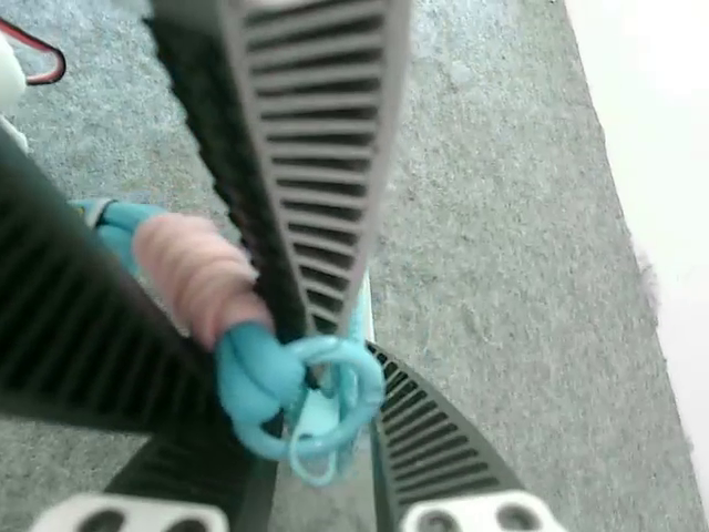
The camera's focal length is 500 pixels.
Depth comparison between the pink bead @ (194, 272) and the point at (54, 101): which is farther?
the point at (54, 101)

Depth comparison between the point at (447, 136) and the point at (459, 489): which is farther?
the point at (447, 136)

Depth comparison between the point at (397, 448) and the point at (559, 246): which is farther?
the point at (559, 246)

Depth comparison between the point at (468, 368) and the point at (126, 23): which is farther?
the point at (468, 368)

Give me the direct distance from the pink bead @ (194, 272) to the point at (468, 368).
25.1cm

